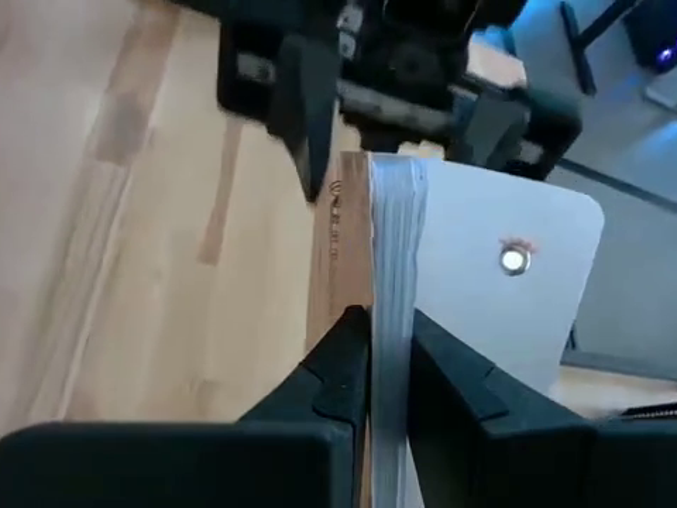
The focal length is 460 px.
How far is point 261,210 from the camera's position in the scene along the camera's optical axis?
0.48 metres

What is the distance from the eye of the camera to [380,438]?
8.8cm

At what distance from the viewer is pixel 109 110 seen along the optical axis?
17.81 inches

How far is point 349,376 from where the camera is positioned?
7.1cm

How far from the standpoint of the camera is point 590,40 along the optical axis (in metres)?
2.51

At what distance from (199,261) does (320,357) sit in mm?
375

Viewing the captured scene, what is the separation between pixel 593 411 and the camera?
357 millimetres

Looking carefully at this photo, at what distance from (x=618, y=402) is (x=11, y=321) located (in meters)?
0.49

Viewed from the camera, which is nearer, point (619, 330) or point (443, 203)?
point (443, 203)

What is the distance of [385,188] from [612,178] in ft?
8.34

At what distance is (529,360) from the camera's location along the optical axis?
11.4cm

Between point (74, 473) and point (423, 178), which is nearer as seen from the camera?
point (74, 473)

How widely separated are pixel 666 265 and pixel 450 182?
2498 mm

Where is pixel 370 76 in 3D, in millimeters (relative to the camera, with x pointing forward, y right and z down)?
(230, 16, -90)

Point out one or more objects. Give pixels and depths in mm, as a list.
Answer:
- book (444, 304): 116 mm

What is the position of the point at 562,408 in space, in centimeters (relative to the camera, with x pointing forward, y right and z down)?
(6.1, 3.0, 2.1)

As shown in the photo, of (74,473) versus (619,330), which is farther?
(619,330)

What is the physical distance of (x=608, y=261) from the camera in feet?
6.36
